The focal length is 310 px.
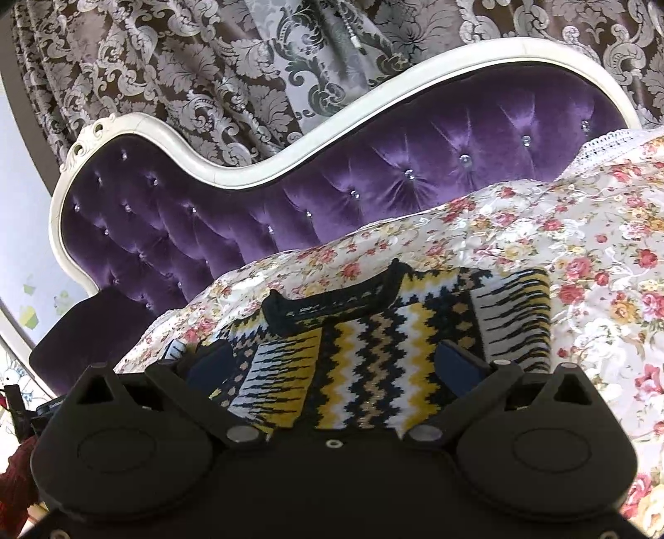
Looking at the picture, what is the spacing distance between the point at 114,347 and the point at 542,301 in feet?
2.47

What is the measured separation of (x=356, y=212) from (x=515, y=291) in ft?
1.00

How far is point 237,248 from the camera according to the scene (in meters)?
0.59

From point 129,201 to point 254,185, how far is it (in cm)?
31.2

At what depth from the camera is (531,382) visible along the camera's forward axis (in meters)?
0.07

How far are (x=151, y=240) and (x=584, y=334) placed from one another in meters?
0.74

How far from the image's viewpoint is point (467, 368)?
9.7 centimetres

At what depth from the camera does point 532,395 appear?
2.89 inches

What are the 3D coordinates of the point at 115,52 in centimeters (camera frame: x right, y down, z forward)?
(-51.5, -51.3, 44.0)

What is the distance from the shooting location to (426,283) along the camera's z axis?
10.55 inches

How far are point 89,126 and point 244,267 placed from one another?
591 mm

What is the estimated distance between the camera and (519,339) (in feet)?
0.54

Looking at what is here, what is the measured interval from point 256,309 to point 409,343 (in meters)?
0.26

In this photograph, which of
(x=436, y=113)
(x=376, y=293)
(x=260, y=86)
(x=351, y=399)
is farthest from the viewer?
(x=260, y=86)

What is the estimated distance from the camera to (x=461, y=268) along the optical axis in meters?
0.26

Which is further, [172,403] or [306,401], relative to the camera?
[306,401]

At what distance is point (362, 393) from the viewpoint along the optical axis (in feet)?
0.66

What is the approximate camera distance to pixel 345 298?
1.059ft

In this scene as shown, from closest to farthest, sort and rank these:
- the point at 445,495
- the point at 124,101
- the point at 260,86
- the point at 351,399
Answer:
the point at 445,495 → the point at 351,399 → the point at 260,86 → the point at 124,101

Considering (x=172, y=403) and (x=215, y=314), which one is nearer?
(x=172, y=403)

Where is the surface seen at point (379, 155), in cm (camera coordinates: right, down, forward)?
(6.0, -16.3, 40.7)

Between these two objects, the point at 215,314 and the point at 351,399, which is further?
the point at 215,314

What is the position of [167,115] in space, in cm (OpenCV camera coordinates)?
(-38.2, -35.4, 56.0)
